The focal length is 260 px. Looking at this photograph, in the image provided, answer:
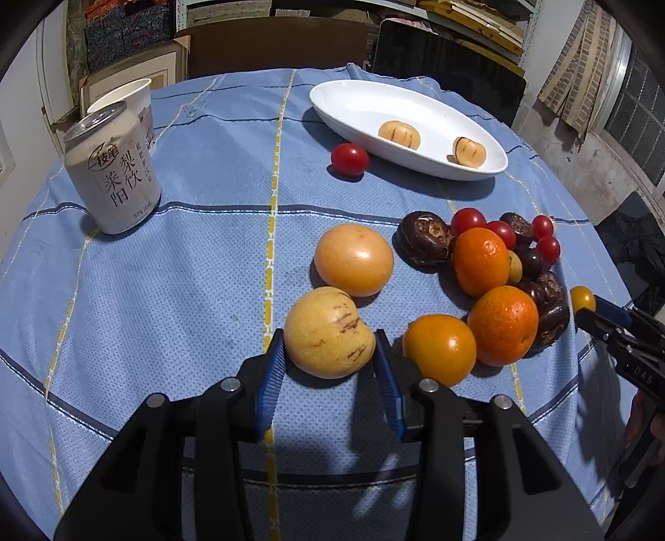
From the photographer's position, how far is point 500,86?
40.79 inches

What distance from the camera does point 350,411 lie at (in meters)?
0.11

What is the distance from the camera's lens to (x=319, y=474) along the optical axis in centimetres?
9.3

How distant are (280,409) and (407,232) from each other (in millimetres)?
127

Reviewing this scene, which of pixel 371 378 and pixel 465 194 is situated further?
pixel 465 194

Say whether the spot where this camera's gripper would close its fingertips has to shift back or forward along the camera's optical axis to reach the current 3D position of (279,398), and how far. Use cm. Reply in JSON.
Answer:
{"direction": "back", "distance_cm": 1.8}

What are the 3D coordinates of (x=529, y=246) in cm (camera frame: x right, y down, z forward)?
(19.2, -2.7, 18.9)

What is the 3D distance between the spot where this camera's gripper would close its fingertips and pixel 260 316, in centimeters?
3.9

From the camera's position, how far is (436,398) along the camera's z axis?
2.62 inches

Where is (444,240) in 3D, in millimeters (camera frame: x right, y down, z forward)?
(75, -22, 153)

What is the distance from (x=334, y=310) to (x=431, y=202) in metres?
0.16

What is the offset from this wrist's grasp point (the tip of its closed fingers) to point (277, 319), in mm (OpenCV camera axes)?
(-27, -11, 4)

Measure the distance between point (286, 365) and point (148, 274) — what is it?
0.348ft

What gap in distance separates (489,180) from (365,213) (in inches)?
7.96

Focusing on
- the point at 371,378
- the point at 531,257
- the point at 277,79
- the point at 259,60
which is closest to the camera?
the point at 371,378

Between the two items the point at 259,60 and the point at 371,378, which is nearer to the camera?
the point at 371,378

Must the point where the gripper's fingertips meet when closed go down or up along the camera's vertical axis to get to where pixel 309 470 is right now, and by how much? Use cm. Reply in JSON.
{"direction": "down", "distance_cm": 5.7}

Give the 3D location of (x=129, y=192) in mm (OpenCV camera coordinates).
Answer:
(-138, -57, 130)

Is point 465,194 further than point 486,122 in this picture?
No

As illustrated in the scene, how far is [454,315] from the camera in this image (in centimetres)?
14.8

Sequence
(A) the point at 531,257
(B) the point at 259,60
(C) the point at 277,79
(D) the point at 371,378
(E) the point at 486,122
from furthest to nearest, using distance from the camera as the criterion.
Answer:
(B) the point at 259,60, (E) the point at 486,122, (C) the point at 277,79, (A) the point at 531,257, (D) the point at 371,378

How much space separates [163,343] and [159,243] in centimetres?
7.5

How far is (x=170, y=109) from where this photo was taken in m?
0.28

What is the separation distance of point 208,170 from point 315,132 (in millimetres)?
124

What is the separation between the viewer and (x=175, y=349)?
115 millimetres

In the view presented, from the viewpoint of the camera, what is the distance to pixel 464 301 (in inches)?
6.11

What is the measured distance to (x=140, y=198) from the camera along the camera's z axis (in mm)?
143
